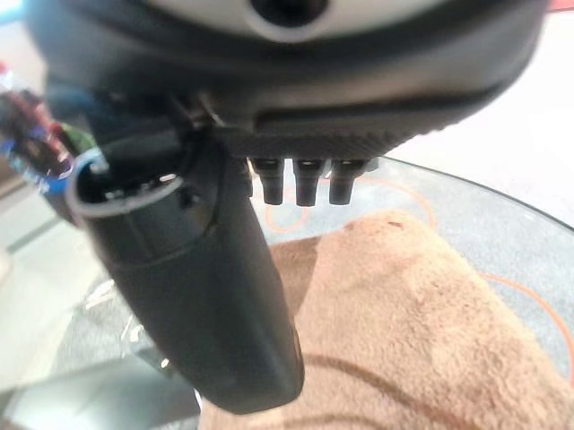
Can you tell how far the point at [325, 266] is from the camera?
Options: 10.1 cm | 2.1 cm | 4.7 cm | 22.0 cm
=> 22.0 cm
Determine the additional camera distance of the point at [560, 393] over the point at [255, 311].
Options: 4.8 cm | 8.5 cm | 14.9 cm
=> 4.8 cm
So is the point at [469, 60] further from the camera than 3 cm, would you say?
Options: No | Yes
=> Yes
